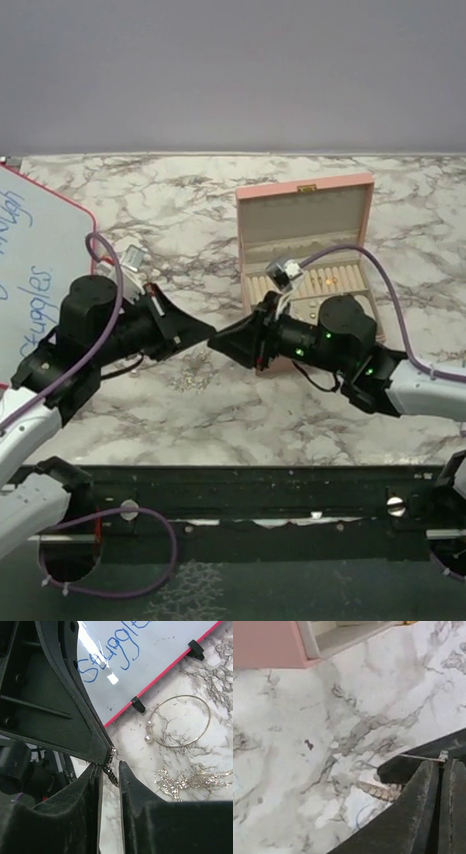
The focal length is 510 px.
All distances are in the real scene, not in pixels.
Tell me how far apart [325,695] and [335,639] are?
0.355 ft

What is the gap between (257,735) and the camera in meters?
0.353

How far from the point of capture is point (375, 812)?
449 millimetres

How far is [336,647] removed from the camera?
279 millimetres

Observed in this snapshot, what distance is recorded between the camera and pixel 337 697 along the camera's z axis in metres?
0.402

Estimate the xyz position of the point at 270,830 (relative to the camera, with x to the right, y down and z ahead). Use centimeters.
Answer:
(-5.0, 6.3, 37.0)

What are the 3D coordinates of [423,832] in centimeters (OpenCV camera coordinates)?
(1.3, 1.7, 9.2)

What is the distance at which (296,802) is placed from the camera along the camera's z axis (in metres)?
0.383

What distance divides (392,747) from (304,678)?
120mm

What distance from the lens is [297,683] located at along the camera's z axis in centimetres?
37.3

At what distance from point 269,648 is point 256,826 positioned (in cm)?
13.1

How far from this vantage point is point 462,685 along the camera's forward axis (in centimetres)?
53.8

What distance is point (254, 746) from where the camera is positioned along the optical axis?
353mm

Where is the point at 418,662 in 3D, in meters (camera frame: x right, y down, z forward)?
(0.065, -0.071, 0.476)

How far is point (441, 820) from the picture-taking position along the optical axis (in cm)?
9.7
